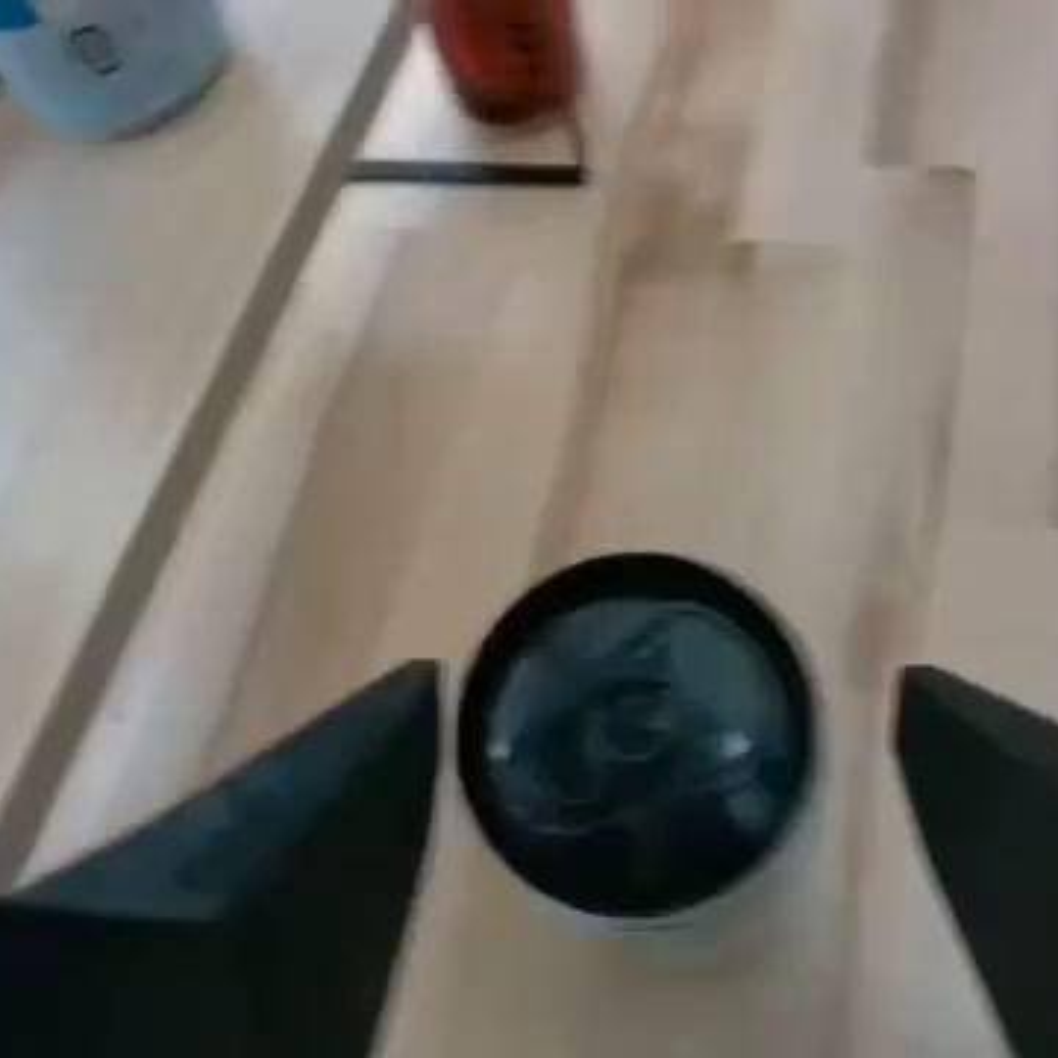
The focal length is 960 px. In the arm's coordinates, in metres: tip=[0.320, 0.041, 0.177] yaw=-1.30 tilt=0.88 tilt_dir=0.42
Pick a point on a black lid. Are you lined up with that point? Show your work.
Black lid: pixel (639, 689)
Going straight down, the gripper lands at: (694, 774)
Offset right in the picture ≈ -0.008 m
Offset up in the picture ≈ 0.013 m
Picture right, in the arm's axes = (cos(yaw), sin(yaw)) = (cos(-1.30), sin(-1.30)) = (0.267, -0.964)
Picture up, in the arm's axes = (-sin(yaw), cos(yaw)) = (0.964, 0.267)
Move = offset right · picture right + offset up · picture up = -0.008 · (0.267, -0.964) + 0.013 · (0.964, 0.267) = (0.010, 0.011) m
New position = tip + move = (0.320, 0.041) + (0.010, 0.011) = (0.330, 0.052) m
Distance to move = √(0.010² + 0.011²) = 0.015 m
Lined up (within 0.02 m)? 0.015 < 0.02, so yes
